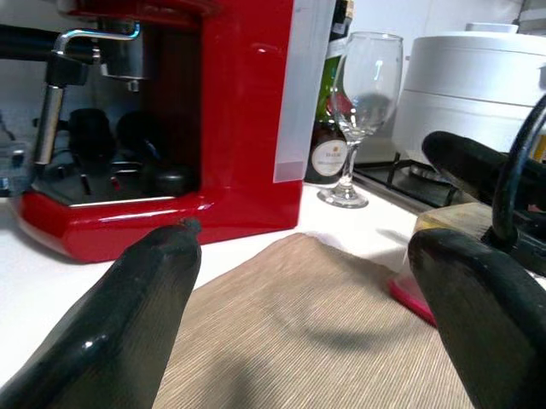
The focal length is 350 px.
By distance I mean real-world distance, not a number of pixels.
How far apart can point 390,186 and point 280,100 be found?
25.7 cm

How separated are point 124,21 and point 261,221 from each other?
0.678 feet

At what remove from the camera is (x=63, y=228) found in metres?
0.262

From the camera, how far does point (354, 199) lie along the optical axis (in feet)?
1.530

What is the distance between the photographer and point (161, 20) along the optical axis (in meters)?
0.253

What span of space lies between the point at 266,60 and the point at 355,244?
19.5 cm

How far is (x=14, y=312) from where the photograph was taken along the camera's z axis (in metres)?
0.227

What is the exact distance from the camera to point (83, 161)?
14.16 inches

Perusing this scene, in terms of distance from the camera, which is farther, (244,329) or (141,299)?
(244,329)

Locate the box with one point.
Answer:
(439, 222)

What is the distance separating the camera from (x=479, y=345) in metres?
0.071

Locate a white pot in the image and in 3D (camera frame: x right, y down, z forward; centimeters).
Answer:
(474, 84), at (25.1, -15.0, 43.7)

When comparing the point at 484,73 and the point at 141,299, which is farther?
the point at 484,73

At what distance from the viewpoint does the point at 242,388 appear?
0.582ft

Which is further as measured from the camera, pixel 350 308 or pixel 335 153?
pixel 335 153

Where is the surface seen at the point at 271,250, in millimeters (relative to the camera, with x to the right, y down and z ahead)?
(-4, 43, 319)

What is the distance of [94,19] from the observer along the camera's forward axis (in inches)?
10.64

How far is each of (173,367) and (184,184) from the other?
16.9 centimetres

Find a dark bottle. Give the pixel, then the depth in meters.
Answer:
(328, 128), 0.457 meters

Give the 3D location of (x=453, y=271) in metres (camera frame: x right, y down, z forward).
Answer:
(0.041, 0.016, 0.079)
